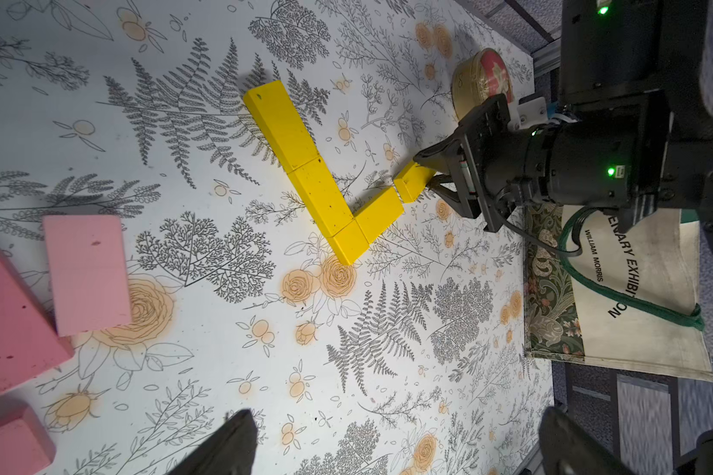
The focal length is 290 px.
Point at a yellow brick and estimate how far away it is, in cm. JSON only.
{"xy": [267, 101], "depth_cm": 22.1}
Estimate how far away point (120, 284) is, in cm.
16.6
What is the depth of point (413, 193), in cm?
32.7
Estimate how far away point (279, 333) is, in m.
0.240
